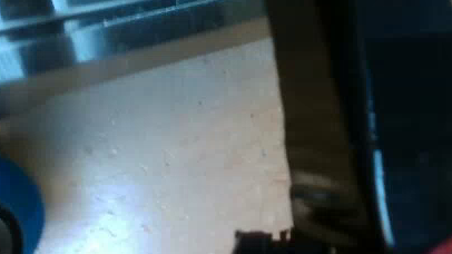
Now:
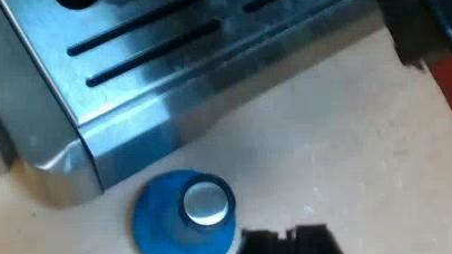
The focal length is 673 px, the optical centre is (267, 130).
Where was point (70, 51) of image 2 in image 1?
out of view
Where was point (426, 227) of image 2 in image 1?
out of view
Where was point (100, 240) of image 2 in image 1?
out of view
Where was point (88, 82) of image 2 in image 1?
out of view
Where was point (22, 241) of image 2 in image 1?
out of view
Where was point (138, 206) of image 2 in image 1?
out of view
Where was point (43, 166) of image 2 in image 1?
out of view
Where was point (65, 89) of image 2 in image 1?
out of view
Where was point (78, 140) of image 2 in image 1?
out of view
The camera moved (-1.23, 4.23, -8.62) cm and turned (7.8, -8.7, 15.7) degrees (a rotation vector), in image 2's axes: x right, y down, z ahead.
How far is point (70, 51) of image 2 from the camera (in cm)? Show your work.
In image 1: out of view, so can't triangulate
Depth by eye ≈ 28.6 cm
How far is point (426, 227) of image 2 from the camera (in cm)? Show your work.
In image 1: out of view, so can't triangulate
Depth by eye ≈ 37.1 cm
